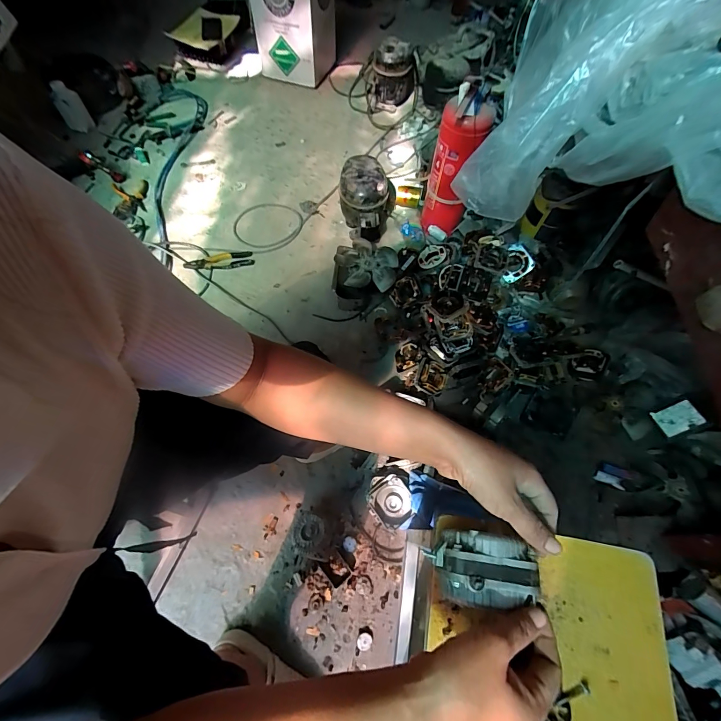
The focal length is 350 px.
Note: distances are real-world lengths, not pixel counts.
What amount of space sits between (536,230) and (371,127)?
75.3 cm

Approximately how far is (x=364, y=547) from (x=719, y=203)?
0.773m

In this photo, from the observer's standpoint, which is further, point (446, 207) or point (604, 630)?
point (446, 207)

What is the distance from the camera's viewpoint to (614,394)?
35.28 inches

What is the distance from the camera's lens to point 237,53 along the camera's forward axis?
4.647 ft

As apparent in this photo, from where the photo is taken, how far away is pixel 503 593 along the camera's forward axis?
1.000 ft

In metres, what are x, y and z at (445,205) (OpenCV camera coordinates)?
(0.253, -0.459, 1.050)

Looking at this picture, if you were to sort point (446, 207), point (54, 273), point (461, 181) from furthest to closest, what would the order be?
1. point (446, 207)
2. point (461, 181)
3. point (54, 273)

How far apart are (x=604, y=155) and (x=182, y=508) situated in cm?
94.1

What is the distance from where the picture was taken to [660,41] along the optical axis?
39.6 cm

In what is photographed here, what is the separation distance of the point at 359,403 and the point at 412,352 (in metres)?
0.622

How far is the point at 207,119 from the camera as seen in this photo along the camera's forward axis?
1.348 meters

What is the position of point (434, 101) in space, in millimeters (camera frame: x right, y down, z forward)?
(286, -999, 1367)

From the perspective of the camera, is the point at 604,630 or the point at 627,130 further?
the point at 627,130

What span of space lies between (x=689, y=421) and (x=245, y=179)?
4.745ft

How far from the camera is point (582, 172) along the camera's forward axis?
0.503 m

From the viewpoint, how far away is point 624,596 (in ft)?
1.213

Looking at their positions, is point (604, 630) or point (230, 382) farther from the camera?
point (604, 630)

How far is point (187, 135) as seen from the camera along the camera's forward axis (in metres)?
1.287

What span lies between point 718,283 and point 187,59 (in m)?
1.864

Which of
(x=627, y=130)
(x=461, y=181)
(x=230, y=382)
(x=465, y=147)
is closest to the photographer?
(x=230, y=382)

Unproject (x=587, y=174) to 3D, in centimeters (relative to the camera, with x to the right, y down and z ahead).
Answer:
(31.9, -26.1, 49.7)

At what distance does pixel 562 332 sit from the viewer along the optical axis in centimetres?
99.4
